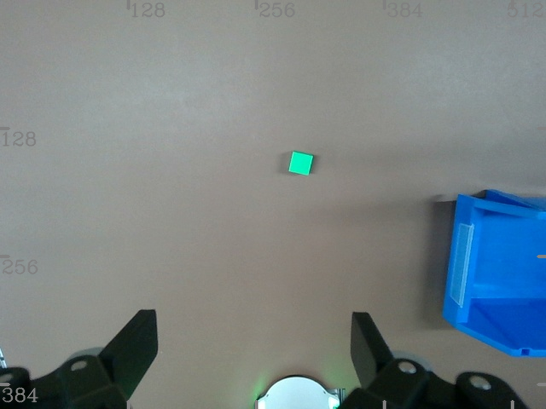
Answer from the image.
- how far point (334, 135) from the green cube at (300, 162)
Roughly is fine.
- 8 cm
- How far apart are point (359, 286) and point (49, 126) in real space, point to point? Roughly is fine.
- 67 cm
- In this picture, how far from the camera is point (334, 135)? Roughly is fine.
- 59 cm
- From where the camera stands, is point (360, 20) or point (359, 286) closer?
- point (360, 20)
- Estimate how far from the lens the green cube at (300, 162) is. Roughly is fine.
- 58 cm
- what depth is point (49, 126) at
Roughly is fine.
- 61 cm
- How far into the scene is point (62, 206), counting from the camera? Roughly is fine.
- 65 cm
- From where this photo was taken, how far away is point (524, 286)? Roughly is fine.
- 64 cm
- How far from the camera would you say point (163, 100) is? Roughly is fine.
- 59 cm
